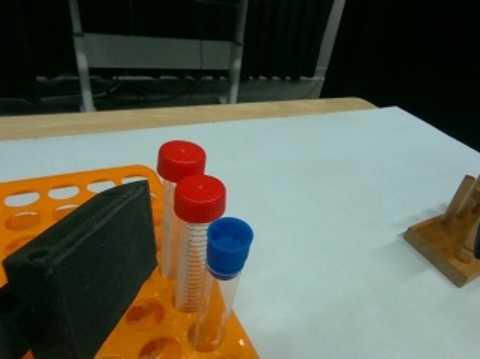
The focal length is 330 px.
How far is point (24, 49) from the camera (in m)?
1.27
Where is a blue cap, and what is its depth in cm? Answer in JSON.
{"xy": [228, 230], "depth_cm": 11.9}
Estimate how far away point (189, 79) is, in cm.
223.7
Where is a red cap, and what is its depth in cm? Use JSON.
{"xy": [183, 154], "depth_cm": 14.5}
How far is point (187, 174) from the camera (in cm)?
14.3
